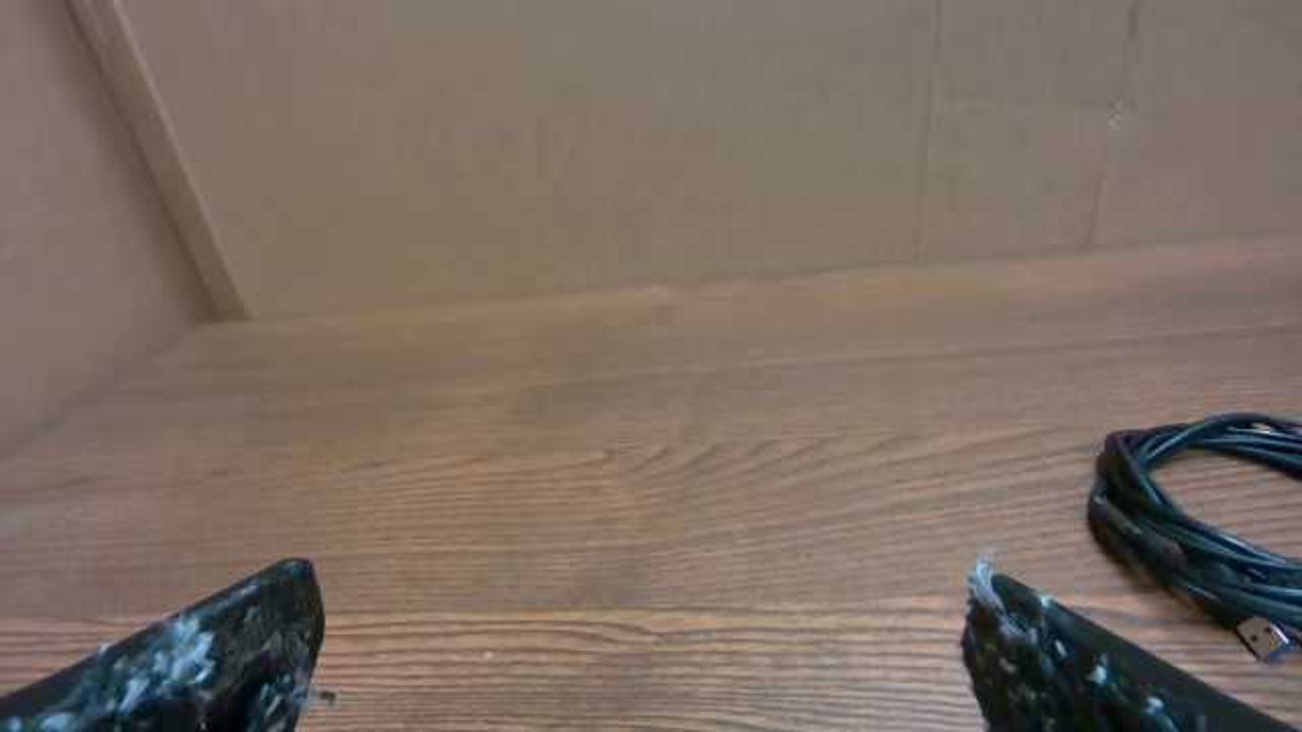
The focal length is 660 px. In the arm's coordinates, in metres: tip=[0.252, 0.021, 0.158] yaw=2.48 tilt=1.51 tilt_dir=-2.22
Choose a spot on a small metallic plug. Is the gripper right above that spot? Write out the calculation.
Small metallic plug: pixel (1264, 637)
Spot straight below the gripper: below the image
Offset right in the image ≈ 0.212 m
Offset up in the image ≈ 0.098 m
Image right, in the arm's axes = (cos(yaw), sin(yaw)) = (cos(2.48), sin(2.48)) = (-0.789, 0.614)
Image up, in the arm's axes = (-sin(yaw), cos(yaw)) = (-0.614, -0.789)
Move = offset right · image right + offset up · image up = 0.212 · (-0.789, 0.614) + 0.098 · (-0.614, -0.789) = (-0.227, 0.053) m
Goal = tip + move = (0.252, 0.021) + (-0.227, 0.053) = (0.025, 0.074) m
Distance to move = √((-0.227)² + 0.053²) = 0.233 m
Lined up (within 0.02 m)? 0.233 ≥ 0.02, so no
